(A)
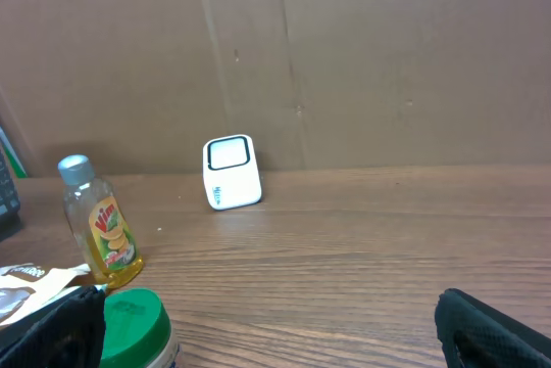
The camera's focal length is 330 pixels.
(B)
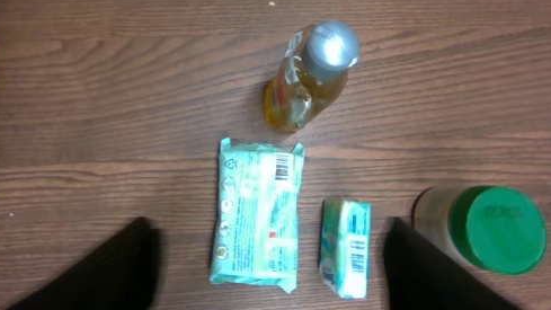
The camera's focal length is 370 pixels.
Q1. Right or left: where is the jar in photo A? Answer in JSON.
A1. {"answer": "left"}

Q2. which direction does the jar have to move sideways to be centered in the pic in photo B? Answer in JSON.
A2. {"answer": "left"}

